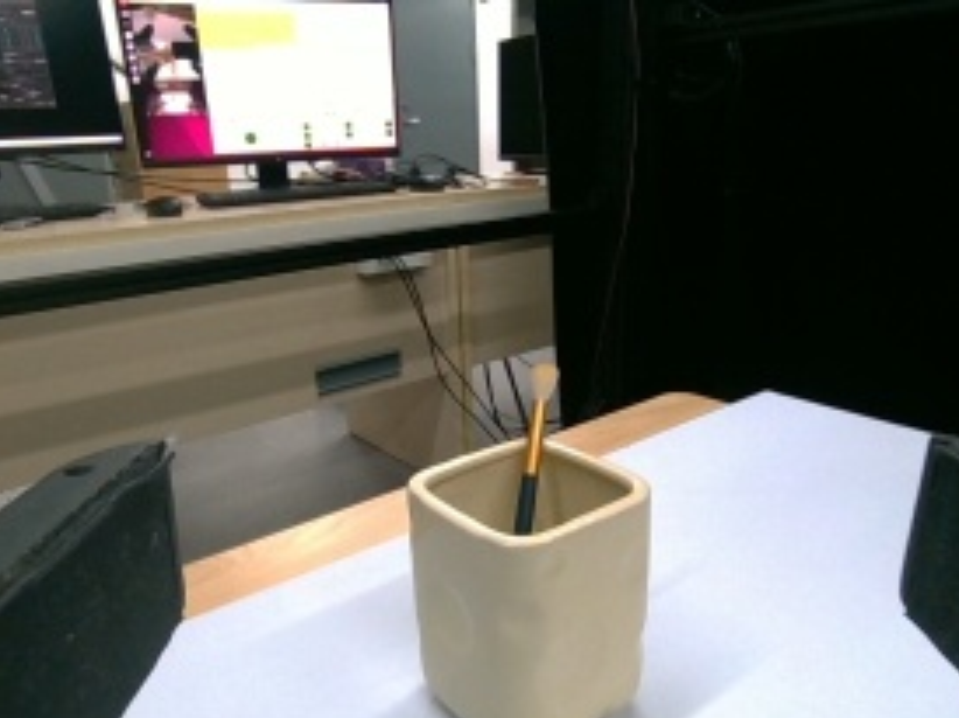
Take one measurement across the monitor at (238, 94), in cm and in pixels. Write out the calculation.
Physical span ≈ 58.4 cm
Edges: (131, 94), (393, 94)
Span in the image = 393 − 131 = 262 px
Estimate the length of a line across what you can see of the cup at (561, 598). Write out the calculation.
Physical span ≈ 9.4 cm
Edges: (418, 598), (645, 598)
Span in the image = 645 − 418 = 227 px
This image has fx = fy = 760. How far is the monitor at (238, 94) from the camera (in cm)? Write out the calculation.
Distance from the camera = focal length × physical span ÷ span in the image = 760 × 58.4 ÷ 262 = 169.4 cm
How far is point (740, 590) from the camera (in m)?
0.42
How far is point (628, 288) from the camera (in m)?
1.55
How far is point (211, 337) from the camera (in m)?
1.44
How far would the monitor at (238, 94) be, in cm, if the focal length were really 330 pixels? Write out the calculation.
Distance from the camera = focal length × physical span ÷ span in the image = 330 × 58.4 ÷ 262 = 73.6 cm
